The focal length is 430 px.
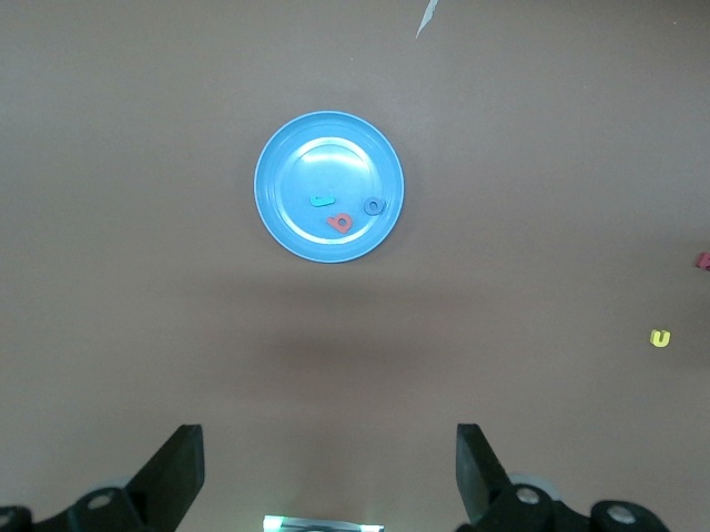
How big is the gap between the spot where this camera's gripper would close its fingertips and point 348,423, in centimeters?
52.1

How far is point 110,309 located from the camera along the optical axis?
62.1 cm

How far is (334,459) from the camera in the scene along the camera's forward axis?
0.668 m

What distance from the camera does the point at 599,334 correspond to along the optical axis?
633mm

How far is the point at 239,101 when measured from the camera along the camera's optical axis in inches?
22.35

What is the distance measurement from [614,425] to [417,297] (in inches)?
14.65

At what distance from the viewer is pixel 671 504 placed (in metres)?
0.687

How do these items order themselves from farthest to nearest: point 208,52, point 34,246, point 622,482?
point 622,482 > point 34,246 > point 208,52

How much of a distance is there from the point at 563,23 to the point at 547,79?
0.226ft

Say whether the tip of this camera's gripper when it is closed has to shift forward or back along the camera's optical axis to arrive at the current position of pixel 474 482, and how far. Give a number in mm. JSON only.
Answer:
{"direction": "back", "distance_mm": 39}

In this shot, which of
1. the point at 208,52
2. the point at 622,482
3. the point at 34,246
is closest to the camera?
the point at 208,52

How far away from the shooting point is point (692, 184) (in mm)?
592

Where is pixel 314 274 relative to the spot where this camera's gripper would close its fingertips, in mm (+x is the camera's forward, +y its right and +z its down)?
(448, -52, -57)

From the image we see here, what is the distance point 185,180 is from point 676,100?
0.669 meters

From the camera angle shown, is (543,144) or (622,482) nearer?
(543,144)

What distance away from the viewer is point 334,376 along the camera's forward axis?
0.641m

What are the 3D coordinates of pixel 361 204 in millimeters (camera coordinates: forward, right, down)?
(588, 4, -91)

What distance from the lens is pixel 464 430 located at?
5.95 inches

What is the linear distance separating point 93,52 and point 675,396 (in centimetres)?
96.1

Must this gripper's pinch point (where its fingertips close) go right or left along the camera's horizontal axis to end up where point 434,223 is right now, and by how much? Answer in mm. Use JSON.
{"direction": "right", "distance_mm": 116}

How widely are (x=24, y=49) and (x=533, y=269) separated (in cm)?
74.2

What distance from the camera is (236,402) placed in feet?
2.129

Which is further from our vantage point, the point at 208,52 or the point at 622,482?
the point at 622,482

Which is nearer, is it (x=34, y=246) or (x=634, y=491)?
(x=34, y=246)

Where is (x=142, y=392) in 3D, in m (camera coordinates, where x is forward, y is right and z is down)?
(0.646, -0.327, 0.185)

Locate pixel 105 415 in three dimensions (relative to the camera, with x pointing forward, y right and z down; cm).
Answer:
(65.3, -38.7, 22.1)

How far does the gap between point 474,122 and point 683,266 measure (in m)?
0.371
